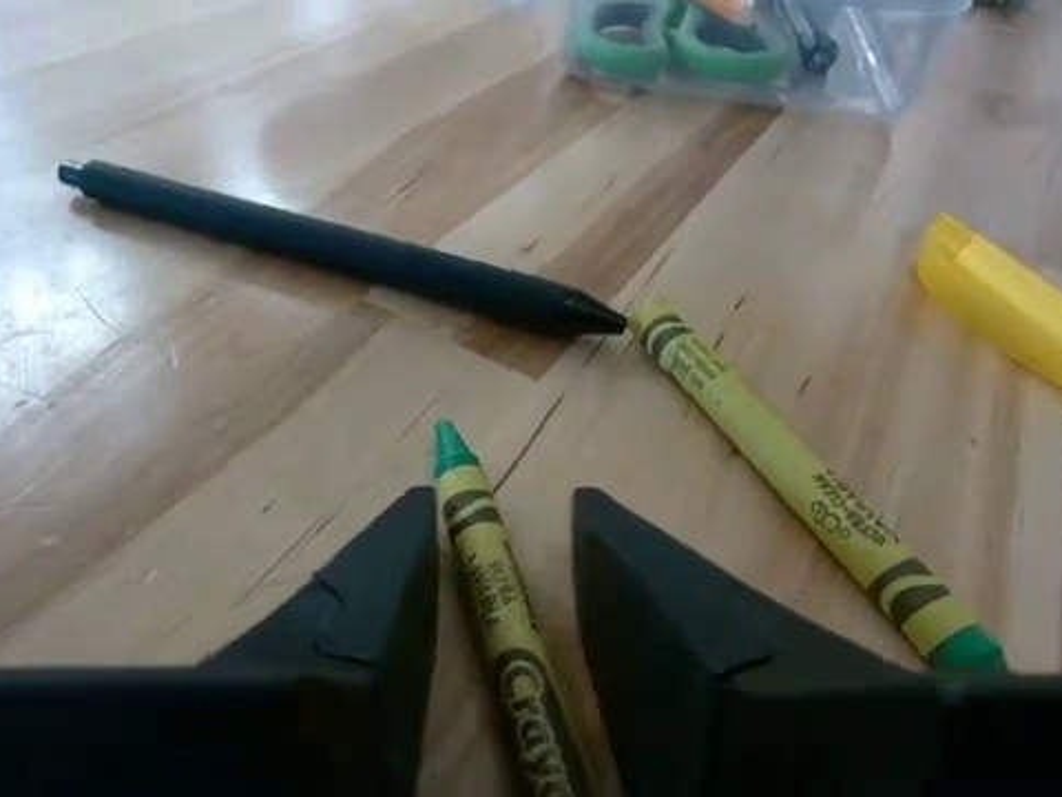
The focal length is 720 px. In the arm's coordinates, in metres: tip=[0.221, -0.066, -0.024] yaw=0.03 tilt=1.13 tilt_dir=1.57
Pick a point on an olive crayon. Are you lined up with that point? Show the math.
Olive crayon: pixel (919, 607)
Going straight down, the gripper lands at: (511, 530)
Gap right in the picture ≈ 0.055 m
Gap up in the picture ≈ -0.015 m
Picture right, in the arm's axes = (cos(yaw), sin(yaw)) = (cos(0.03), sin(0.03)) = (1.000, 0.030)
Picture up, in the arm's axes = (-sin(yaw), cos(yaw)) = (-0.030, 1.000)
Move = gap right × picture right + gap up × picture up = 0.055 × (1.000, 0.030) + (-0.015) × (-0.030, 1.000) = (0.055, -0.013) m
Goal = tip + move = (0.221, -0.066) + (0.055, -0.013) = (0.276, -0.079) m
Distance to move = √(0.055² + (-0.013)²) = 0.057 m
Lined up (within 0.02 m)? 0.057 ≥ 0.02, so no
